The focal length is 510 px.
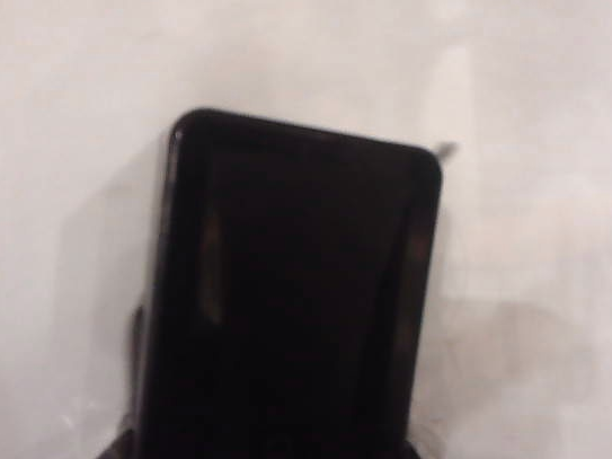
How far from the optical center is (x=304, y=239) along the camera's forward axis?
0.084m

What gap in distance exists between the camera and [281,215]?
0.084 metres

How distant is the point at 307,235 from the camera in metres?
0.084

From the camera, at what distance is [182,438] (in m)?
0.086

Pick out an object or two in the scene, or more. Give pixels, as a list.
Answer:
- large glossy white whiteboard [528,255]

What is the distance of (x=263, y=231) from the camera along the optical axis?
83mm
